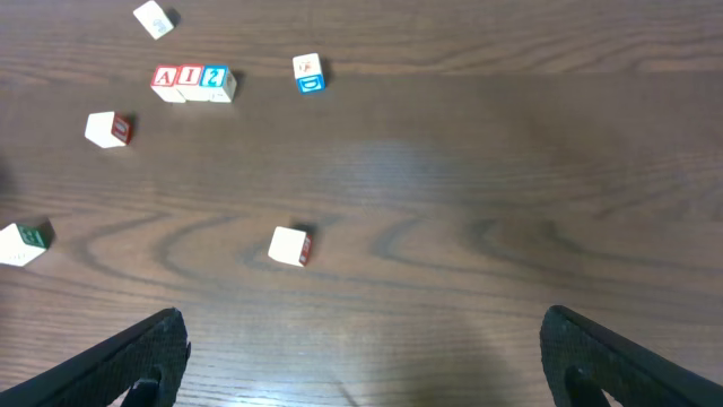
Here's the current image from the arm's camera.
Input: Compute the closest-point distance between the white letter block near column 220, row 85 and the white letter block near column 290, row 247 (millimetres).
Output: ~185 mm.
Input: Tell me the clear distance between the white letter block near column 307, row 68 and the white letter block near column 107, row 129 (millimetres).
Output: ~210 mm.
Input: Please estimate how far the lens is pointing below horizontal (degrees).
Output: ~71°.
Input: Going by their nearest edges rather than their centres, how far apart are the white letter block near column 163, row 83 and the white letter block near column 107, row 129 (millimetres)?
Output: ~48 mm.
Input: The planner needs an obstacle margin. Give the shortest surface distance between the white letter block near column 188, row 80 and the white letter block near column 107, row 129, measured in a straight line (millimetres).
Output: ~73 mm.
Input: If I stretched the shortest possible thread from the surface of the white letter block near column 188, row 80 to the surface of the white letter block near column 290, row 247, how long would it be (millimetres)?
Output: ~200 mm.
